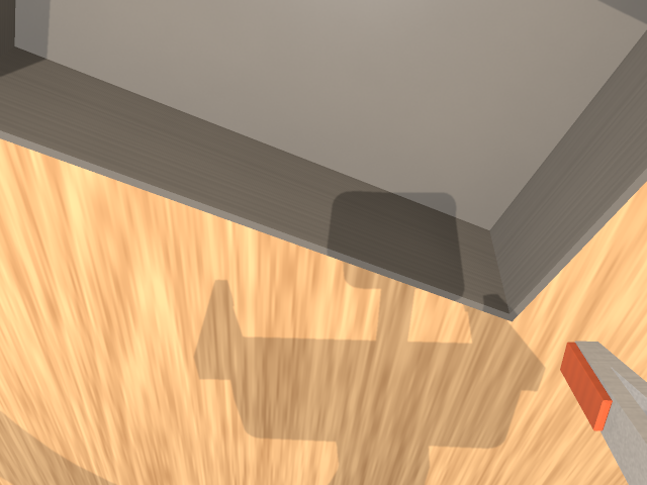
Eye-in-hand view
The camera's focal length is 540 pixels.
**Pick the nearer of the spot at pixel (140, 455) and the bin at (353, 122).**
bin at (353, 122)

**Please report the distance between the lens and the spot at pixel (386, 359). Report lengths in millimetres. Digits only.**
309

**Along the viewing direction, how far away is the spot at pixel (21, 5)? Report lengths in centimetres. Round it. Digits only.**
20

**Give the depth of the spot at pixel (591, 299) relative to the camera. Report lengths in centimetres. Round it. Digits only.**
27

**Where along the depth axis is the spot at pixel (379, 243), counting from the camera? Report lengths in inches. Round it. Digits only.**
8

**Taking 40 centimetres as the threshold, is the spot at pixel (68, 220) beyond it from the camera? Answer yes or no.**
No.

